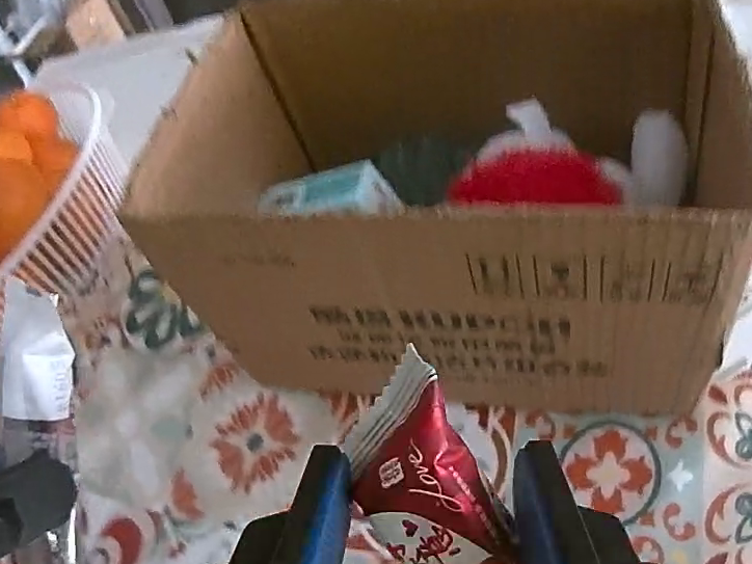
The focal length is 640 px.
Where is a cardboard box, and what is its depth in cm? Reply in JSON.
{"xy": [561, 310], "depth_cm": 22.2}
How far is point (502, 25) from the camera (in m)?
0.287
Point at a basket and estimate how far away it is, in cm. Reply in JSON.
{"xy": [58, 253], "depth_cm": 39.7}
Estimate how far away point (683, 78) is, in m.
0.288
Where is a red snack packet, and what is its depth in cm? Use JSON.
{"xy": [422, 492], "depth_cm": 10.9}
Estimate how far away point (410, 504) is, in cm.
10.9
